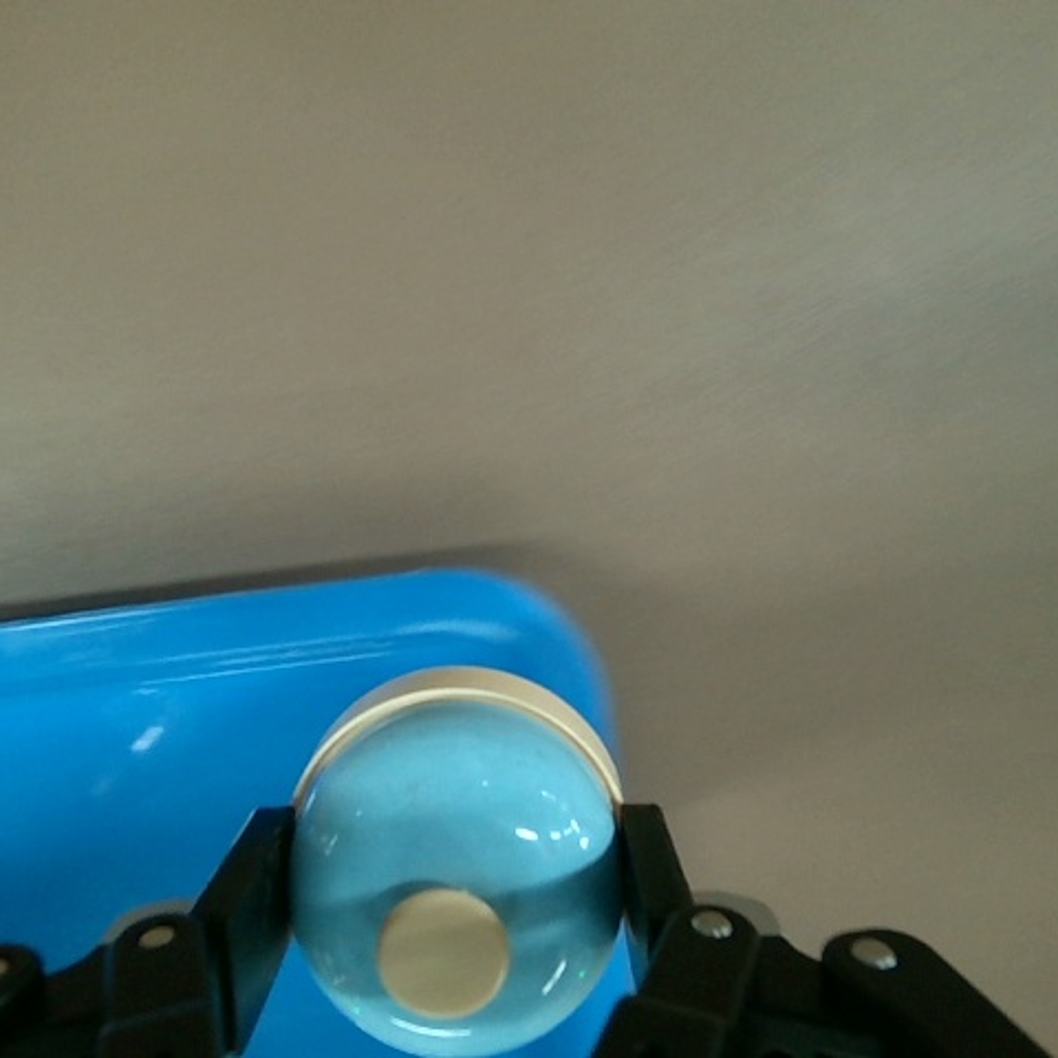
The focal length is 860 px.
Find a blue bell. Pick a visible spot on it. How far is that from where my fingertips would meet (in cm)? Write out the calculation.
Where the fingertips would meet: pixel (455, 843), depth: about 16.4 cm
Blue bell: pixel (457, 849), depth: about 13.0 cm
Ahead = object depth - fingertip depth = 13.0 - 16.4 = -3.4 cm
Right of the fingertips: about 0.2 cm
Down from the fingertips: about -1.1 cm
Distance = sqrt(ahead^2 + right^2 + down^2) = sqrt((-3.4)^2 + 0.2^2 + (-1.1)^2) = 3.6 cm
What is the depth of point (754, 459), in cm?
22.5
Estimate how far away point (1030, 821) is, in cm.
23.8
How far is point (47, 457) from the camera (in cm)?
22.2
